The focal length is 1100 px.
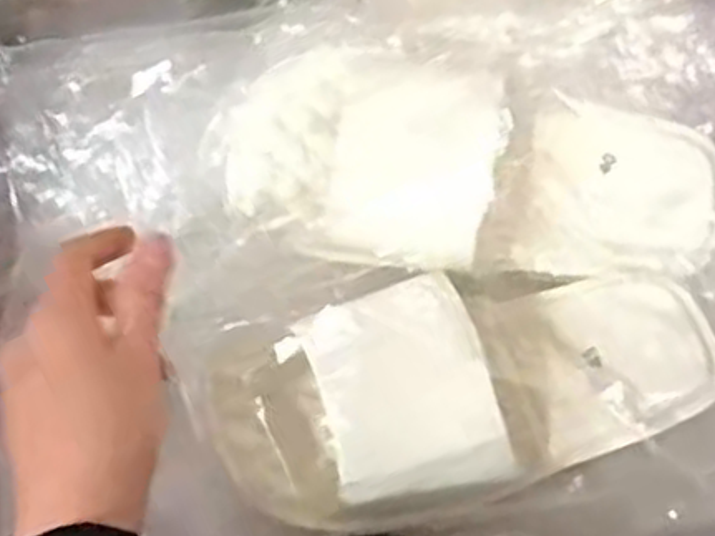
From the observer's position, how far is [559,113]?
1.707 feet

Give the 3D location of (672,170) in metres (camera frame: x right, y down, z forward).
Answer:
(0.150, -0.047, 0.528)

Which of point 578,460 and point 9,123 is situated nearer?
point 578,460

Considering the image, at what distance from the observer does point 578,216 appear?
0.516m

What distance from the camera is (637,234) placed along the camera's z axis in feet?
1.702

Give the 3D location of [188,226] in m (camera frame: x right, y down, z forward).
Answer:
(-0.083, -0.020, 0.534)

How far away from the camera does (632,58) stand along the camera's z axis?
1.737ft

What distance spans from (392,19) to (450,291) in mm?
168

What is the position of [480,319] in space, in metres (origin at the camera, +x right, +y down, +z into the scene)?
(0.056, 0.023, 0.499)

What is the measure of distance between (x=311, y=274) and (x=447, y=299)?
0.268ft

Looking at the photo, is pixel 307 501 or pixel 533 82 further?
pixel 533 82

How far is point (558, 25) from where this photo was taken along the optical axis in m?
0.537

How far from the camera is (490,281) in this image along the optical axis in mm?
502

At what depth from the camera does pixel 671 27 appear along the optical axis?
530mm

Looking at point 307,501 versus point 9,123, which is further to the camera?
point 9,123

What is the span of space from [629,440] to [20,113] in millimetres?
319

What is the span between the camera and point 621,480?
471 mm

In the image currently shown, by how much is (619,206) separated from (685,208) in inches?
1.28

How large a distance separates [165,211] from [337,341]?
0.148 meters

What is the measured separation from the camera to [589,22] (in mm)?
539
